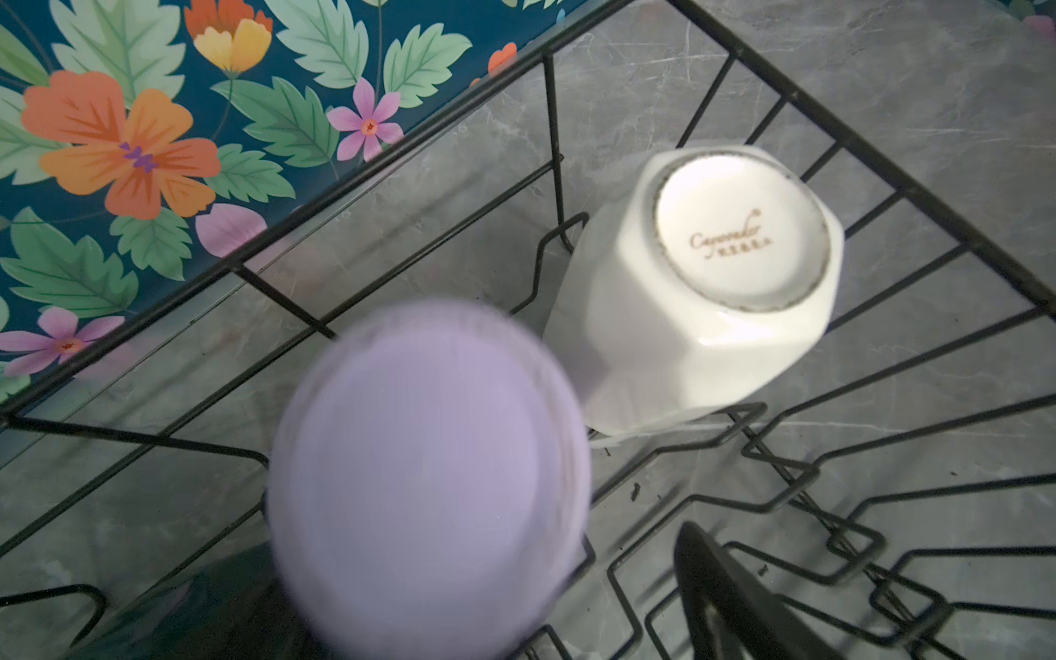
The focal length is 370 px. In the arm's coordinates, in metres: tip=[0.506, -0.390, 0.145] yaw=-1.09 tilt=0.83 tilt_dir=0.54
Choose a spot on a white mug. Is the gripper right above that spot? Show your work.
White mug: at (698, 292)
Where the gripper would land: (503, 547)
Error right in the picture ~ 0.051 m
Error up in the picture ~ 0.055 m
Picture right, in the arm's axes = (cos(yaw), sin(yaw)) = (cos(-1.09), sin(-1.09)) = (0.462, -0.887)
Picture up, in the arm's axes = (-sin(yaw), cos(yaw)) = (0.887, 0.462)
Move = error right * picture right + error up * picture up = 0.051 * (0.462, -0.887) + 0.055 * (0.887, 0.462) = (0.072, -0.020) m
Goal = tip + move = (0.506, -0.390) + (0.072, -0.020) = (0.578, -0.410) m
Length of the move = sqrt(0.072**2 + (-0.020)**2) = 0.075 m
Lined up (within 0.02 m)? 0.075 >= 0.02, so no
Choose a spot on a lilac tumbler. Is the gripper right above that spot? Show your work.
Lilac tumbler: at (430, 477)
Where the gripper would land: (503, 547)
Error right in the picture ~ -0.010 m
Error up in the picture ~ 0.015 m
Picture right, in the arm's axes = (cos(yaw), sin(yaw)) = (cos(-1.09), sin(-1.09)) = (0.462, -0.887)
Picture up, in the arm's axes = (-sin(yaw), cos(yaw)) = (0.887, 0.462)
Move = error right * picture right + error up * picture up = -0.010 * (0.462, -0.887) + 0.015 * (0.887, 0.462) = (0.009, 0.016) m
Goal = tip + move = (0.506, -0.390) + (0.009, 0.016) = (0.515, -0.374) m
Length of the move = sqrt(0.009**2 + 0.016**2) = 0.018 m
Lined up (within 0.02 m)? 0.018 < 0.02, so yes
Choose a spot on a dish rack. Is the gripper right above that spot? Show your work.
Dish rack: at (856, 542)
Where the gripper would land: (503, 547)
Error right in the picture ~ 0.181 m
Error up in the picture ~ -0.016 m
Picture right, in the arm's axes = (cos(yaw), sin(yaw)) = (cos(-1.09), sin(-1.09)) = (0.462, -0.887)
Picture up, in the arm's axes = (-sin(yaw), cos(yaw)) = (0.887, 0.462)
Move = error right * picture right + error up * picture up = 0.181 * (0.462, -0.887) + (-0.016) * (0.887, 0.462) = (0.069, -0.168) m
Goal = tip + move = (0.506, -0.390) + (0.069, -0.168) = (0.575, -0.558) m
Length of the move = sqrt(0.069**2 + (-0.168)**2) = 0.182 m
Lined up (within 0.02 m)? 0.182 >= 0.02, so no
